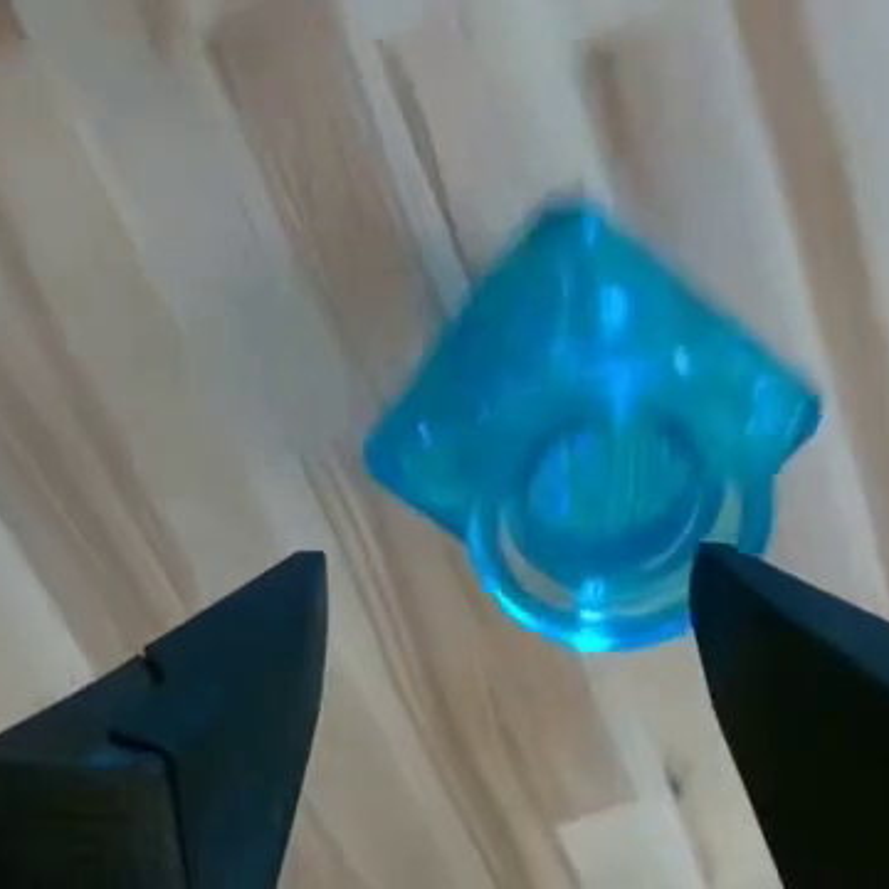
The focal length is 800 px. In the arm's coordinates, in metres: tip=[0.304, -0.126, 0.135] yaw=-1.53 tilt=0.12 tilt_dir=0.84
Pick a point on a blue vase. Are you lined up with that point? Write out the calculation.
Blue vase: at (596, 428)
Going straight down, the gripper lands at: (515, 506)
Error right in the image ≈ 0.014 m
Error up in the image ≈ 0.012 m
Image right, in the arm's axes = (cos(yaw), sin(yaw)) = (cos(-1.53), sin(-1.53)) = (0.041, -0.999)
Image up, in the arm's axes = (-sin(yaw), cos(yaw)) = (0.999, 0.041)
Move = error right * image right + error up * image up = 0.014 * (0.041, -0.999) + 0.012 * (0.999, 0.041) = (0.013, -0.013) m
Target = tip + move = (0.304, -0.126) + (0.013, -0.013) = (0.317, -0.139) m
Length of the move = sqrt(0.013^2 + (-0.013)^2) = 0.018 m
Lined up (within 0.02 m)? 0.018 < 0.02, so yes
